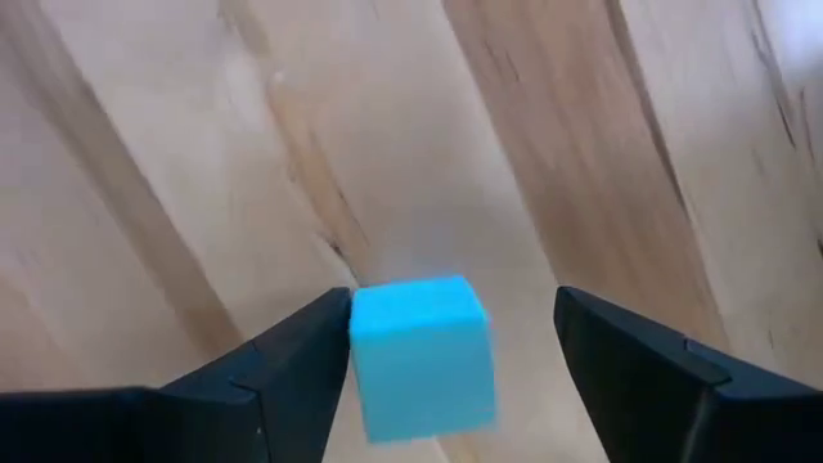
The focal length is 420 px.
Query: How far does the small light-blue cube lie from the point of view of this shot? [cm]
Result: 9.0
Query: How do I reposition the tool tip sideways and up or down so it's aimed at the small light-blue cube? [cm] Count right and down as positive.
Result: (-1.0, 0.1)
